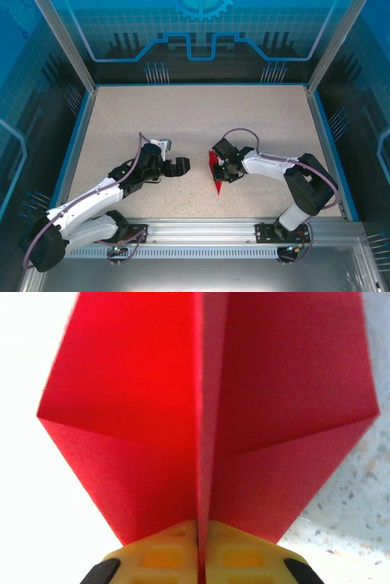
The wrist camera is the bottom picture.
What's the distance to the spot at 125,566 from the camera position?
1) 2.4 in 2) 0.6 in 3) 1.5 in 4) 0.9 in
1
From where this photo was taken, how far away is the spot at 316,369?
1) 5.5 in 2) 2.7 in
2
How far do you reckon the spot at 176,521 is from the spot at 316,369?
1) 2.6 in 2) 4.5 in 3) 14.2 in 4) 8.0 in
1
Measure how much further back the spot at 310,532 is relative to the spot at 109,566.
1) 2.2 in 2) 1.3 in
2
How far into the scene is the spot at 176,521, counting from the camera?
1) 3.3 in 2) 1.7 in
1
